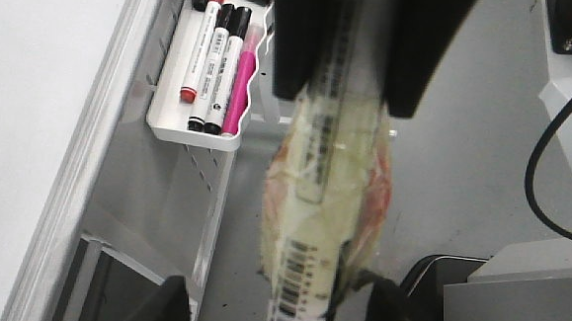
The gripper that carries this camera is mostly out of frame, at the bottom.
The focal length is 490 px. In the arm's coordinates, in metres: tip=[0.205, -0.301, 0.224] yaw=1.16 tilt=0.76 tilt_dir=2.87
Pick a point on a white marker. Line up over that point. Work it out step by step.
White marker: pixel (239, 23)
Going straight down, the gripper lands at: (276, 312)
Offset right in the image ≈ -0.070 m
Offset up in the image ≈ 0.308 m
Image right, in the arm's axes = (cos(yaw), sin(yaw)) = (cos(1.16), sin(1.16)) = (0.399, 0.917)
Image up, in the arm's axes = (-sin(yaw), cos(yaw)) = (-0.917, 0.399)
Move = offset right × image right + offset up × image up = -0.070 × (0.399, 0.917) + 0.308 × (-0.917, 0.399) = (-0.310, 0.059) m
New position = tip + move = (0.205, -0.301) + (-0.310, 0.059) = (-0.105, -0.242) m
Distance to move = √((-0.310)² + 0.059²) = 0.316 m
Lined up before moving (within 0.02 m)? 0.316 ≥ 0.02, so no
